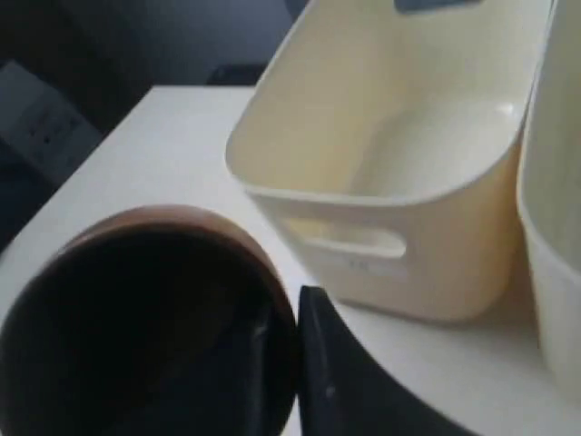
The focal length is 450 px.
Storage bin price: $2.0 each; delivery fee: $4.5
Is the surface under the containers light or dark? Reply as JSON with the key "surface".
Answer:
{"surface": "light"}
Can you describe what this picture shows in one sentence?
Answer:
A round, hollow object with a dark inside and a brownish rim is close to the camera, with cream open containers on a white surface behind it.
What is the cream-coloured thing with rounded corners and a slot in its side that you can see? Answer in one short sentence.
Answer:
It is an open bin with a handle slot.
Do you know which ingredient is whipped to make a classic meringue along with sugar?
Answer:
Egg whites
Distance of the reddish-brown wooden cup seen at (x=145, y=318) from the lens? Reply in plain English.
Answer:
About 127 mm.
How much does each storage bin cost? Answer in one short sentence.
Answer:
Each storage bin costs $2.0.
